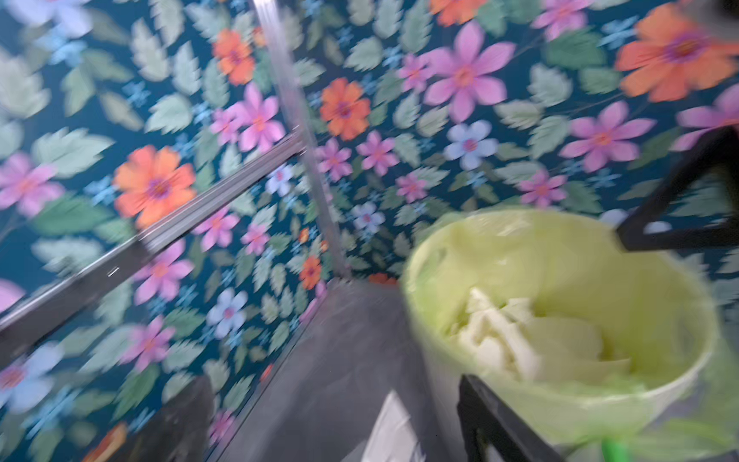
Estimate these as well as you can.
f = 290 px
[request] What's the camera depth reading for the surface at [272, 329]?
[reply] 675 millimetres
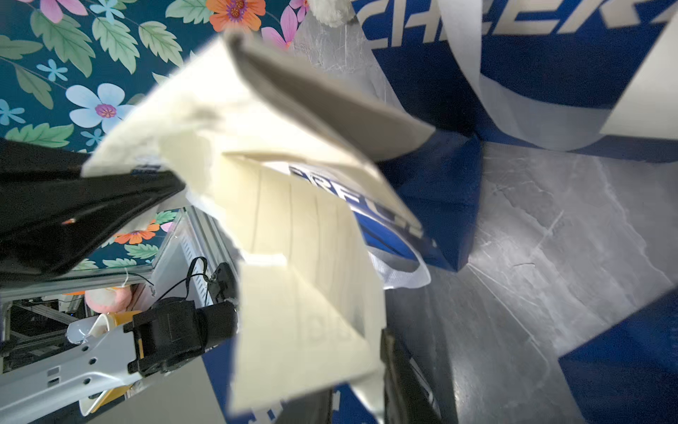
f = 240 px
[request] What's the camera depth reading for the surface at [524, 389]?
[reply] 218 millimetres
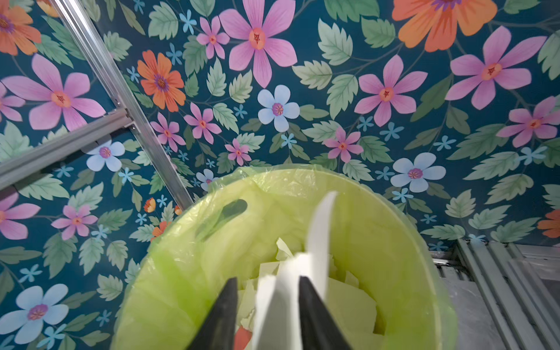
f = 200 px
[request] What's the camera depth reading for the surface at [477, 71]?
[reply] 275 millimetres
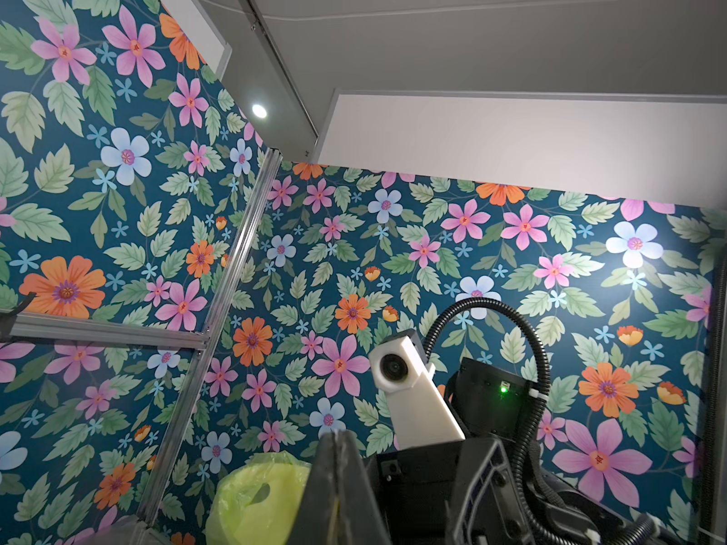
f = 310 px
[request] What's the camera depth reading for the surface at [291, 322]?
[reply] 767 millimetres
